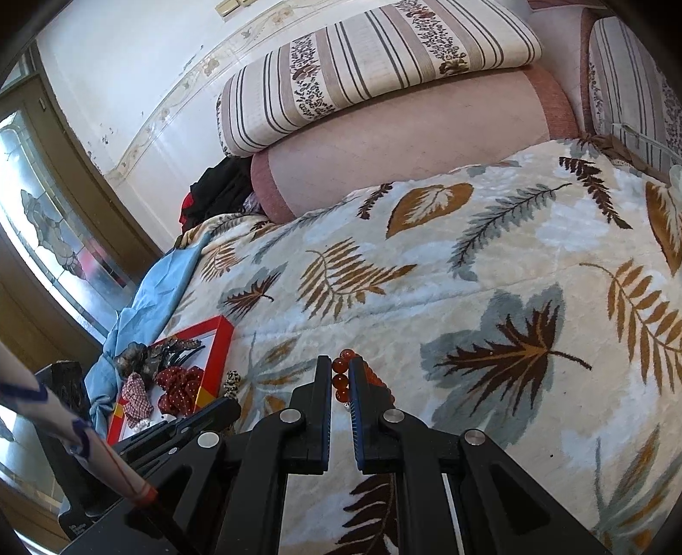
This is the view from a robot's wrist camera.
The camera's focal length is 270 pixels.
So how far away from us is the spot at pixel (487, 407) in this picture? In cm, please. It's about 15.8 cm away.
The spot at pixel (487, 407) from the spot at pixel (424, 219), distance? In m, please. My estimate is 0.264 m.
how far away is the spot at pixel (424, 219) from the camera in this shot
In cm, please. About 35.3 cm from the camera.
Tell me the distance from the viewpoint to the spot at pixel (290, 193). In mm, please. Estimated at 595 mm.
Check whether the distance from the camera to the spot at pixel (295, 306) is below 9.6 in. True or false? False
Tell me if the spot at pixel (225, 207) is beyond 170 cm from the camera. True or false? False
